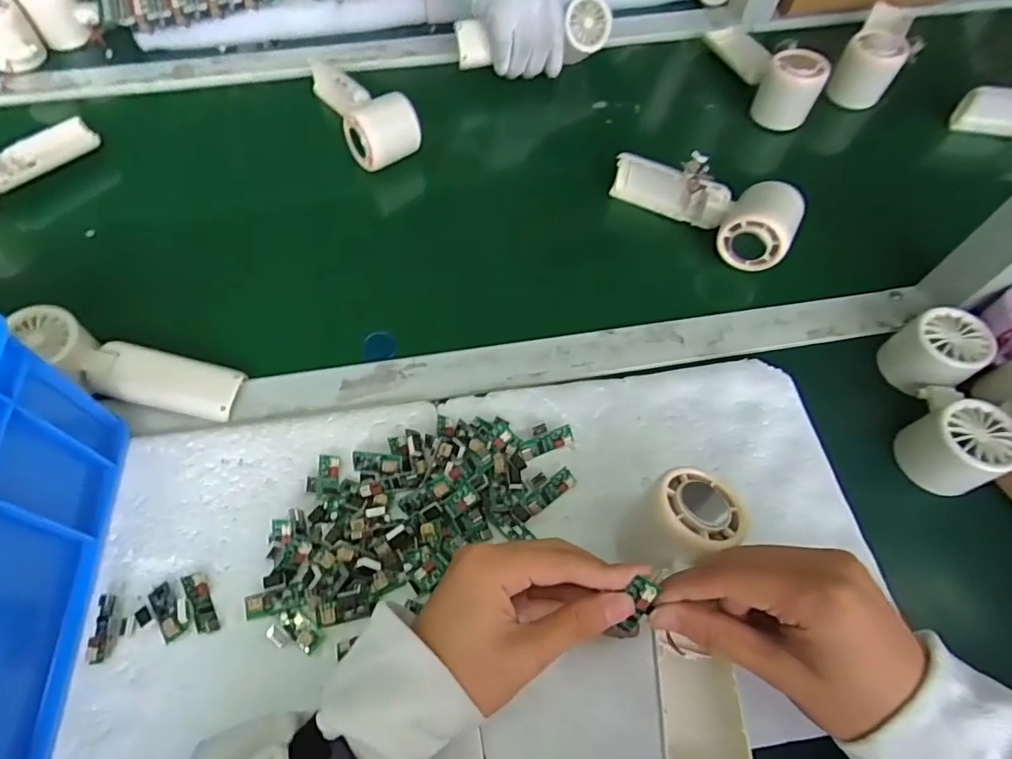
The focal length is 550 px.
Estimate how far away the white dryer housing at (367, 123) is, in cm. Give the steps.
Edges: (315, 61), (381, 170)
Actual size ~ 13.0 cm
Apparent size = sqrt((381 - 315)**2 + (170 - 61)**2) = 127 px
Depth = focal length * actual size / apparent size = 550 * 13.0 / 127 = 56.3 cm
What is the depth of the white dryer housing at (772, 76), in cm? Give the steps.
Edges: (703, 37), (830, 76)
Actual size ~ 13.7 cm
Apparent size = sqrt((830 - 703)**2 + (76 - 37)**2) = 133 px
Depth = focal length * actual size / apparent size = 550 * 13.7 / 133 = 56.7 cm
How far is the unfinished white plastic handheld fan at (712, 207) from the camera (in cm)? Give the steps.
Edges: (615, 175), (795, 237)
Actual size ~ 17.2 cm
Apparent size = sqrt((795 - 615)**2 + (237 - 175)**2) = 190 px
Depth = focal length * actual size / apparent size = 550 * 17.2 / 190 = 49.8 cm
